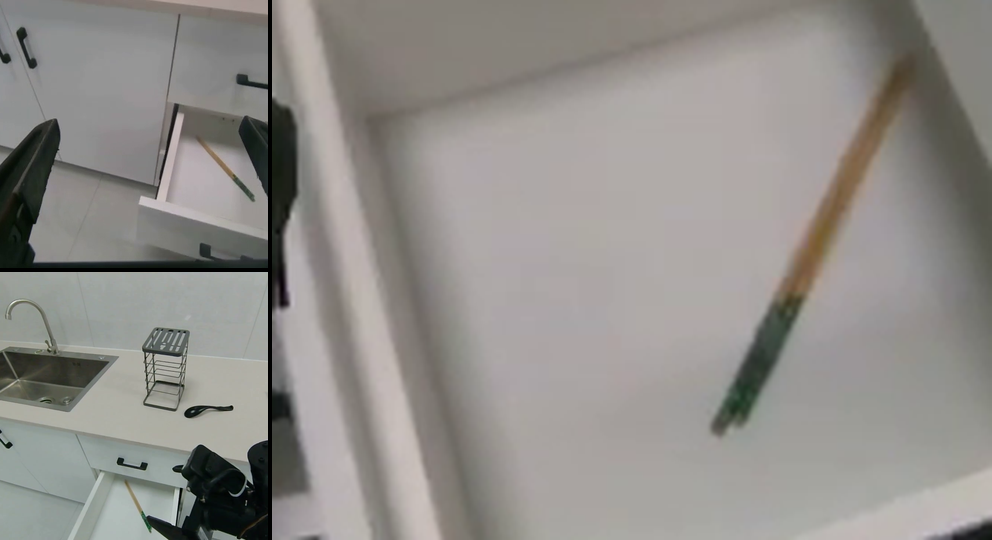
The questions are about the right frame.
Q: Distance, the chopstick seen at (816,250) to the spot at (961,321)?
A: 3 inches B: 8 inches C: 5 inches D: 2 inches
A: A
Q: how far away is the chopstick seen at (816,250) from the camera in this shot
A: 17 inches B: 11 inches C: 26 inches
A: C
Q: distance from the spot at (342,152) to the spot at (587,455)?
A: 8 inches B: 15 inches
A: A
Q: Along the viewing direction, how far away is the spot at (979,523)?
A: 39 inches B: 56 inches C: 27 inches D: 18 inches
A: D
